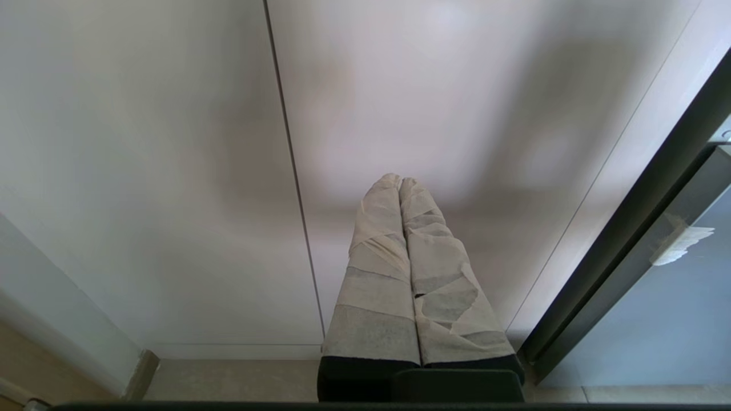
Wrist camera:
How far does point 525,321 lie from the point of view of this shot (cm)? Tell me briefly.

Estimated at 93.1 cm.

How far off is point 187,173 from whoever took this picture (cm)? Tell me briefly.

Approximately 54.3 cm.

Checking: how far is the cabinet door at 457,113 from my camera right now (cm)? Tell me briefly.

48.5 cm.

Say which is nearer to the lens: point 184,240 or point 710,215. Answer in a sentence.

Point 710,215 is nearer the lens.

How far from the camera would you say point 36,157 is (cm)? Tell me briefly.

Approximately 51.2 cm.

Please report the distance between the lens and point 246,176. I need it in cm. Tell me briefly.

55.3 cm or so.

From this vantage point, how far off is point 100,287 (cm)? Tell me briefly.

Roughly 75.6 cm.

